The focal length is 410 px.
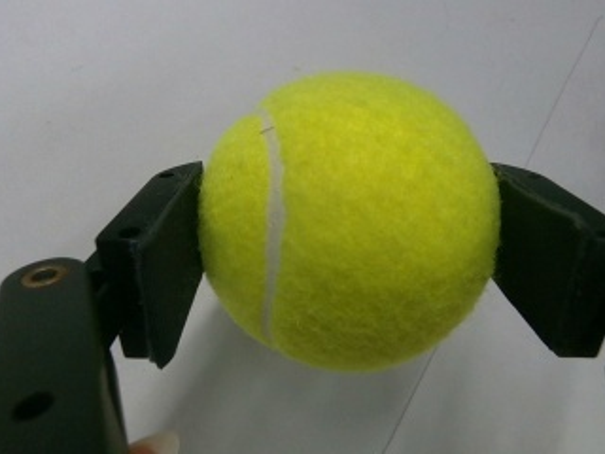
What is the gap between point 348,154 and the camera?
0.077 meters

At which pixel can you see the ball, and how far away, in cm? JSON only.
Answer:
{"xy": [348, 218], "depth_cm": 7.7}

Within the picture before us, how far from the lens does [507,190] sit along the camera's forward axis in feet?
0.315

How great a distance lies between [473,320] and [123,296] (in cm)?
12.1

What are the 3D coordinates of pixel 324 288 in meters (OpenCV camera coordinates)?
(0.004, 0.012, 0.080)

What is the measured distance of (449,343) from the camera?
0.142m

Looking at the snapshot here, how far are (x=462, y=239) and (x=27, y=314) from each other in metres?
0.077

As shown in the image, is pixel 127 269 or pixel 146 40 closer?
pixel 127 269

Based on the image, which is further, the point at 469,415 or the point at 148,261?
the point at 469,415

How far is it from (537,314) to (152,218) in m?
0.084

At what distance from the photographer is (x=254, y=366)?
0.423 ft

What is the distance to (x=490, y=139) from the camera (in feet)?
0.624

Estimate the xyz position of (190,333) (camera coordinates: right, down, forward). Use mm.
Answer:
(-35, 34, 130)

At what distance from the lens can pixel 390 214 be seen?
0.076 meters

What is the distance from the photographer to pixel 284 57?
19.1cm

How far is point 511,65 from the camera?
0.715ft

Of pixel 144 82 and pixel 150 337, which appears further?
pixel 144 82

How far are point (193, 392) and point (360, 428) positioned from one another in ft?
0.170
